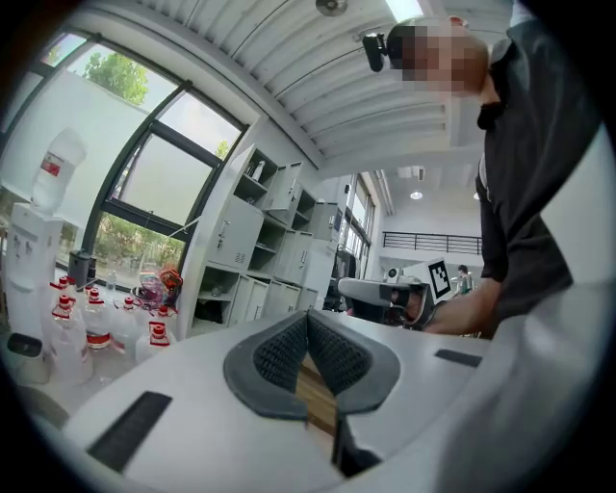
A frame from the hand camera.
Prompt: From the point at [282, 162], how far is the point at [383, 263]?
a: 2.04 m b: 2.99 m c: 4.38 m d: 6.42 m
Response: d

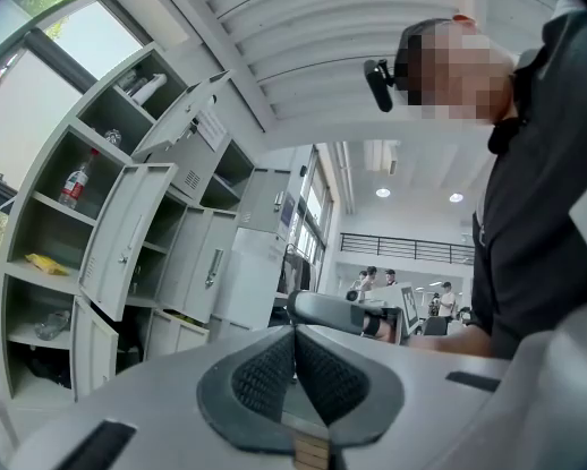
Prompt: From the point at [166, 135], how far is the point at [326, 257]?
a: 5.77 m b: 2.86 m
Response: a

